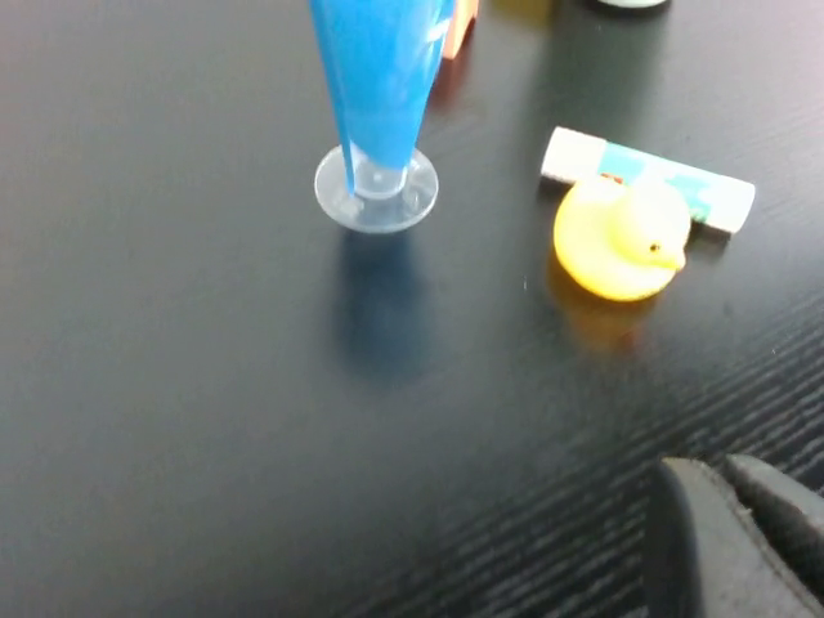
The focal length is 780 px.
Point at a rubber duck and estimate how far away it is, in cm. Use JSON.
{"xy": [619, 237], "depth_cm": 29.0}
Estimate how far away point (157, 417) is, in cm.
26.8
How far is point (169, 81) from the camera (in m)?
0.373
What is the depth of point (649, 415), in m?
0.279
